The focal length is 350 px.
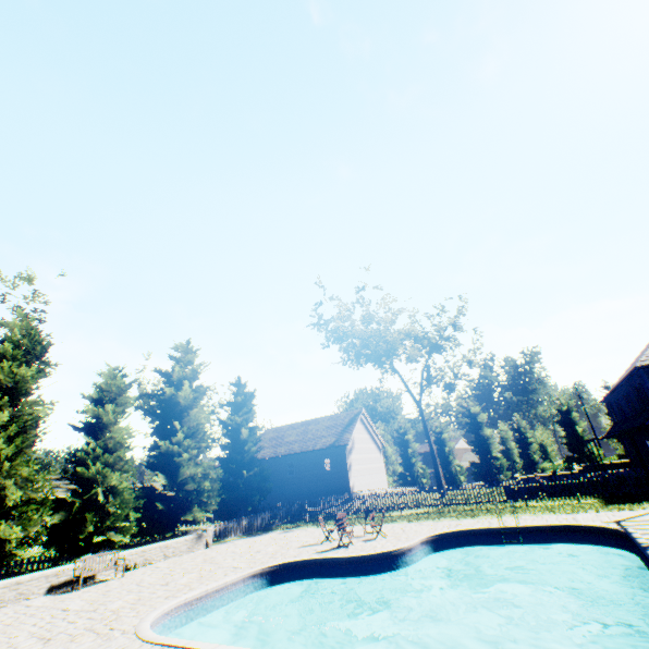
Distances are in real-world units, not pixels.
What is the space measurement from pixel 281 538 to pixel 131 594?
9.37 m

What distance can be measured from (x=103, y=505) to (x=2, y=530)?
177 inches

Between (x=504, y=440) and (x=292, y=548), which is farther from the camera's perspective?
(x=504, y=440)

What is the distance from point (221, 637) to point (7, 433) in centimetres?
1235

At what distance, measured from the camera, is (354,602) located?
13.0 m

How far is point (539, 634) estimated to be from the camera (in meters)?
11.3

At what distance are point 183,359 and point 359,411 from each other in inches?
970

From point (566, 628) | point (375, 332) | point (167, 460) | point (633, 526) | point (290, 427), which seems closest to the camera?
point (566, 628)

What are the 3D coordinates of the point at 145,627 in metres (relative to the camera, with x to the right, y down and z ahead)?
(-4.42, 7.52, 8.74)

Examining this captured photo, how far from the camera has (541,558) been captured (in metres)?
14.3

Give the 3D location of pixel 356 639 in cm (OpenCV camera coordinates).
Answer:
(115, 1132, 1261)

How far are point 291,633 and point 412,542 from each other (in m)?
5.58

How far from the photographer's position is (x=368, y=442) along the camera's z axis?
44.3 metres

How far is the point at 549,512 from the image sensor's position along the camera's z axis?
1752 cm

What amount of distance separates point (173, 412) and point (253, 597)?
15.0 metres

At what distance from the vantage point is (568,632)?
11.2 metres

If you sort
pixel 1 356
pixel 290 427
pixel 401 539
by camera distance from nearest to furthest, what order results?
pixel 401 539 < pixel 1 356 < pixel 290 427

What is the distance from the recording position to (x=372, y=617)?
12747mm

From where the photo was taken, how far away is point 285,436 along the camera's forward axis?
46.8 meters

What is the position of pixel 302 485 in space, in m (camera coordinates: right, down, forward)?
(-2.57, 18.65, 40.39)

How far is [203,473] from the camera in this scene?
2380 centimetres

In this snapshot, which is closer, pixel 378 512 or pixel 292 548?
pixel 292 548

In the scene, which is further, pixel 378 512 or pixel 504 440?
pixel 504 440
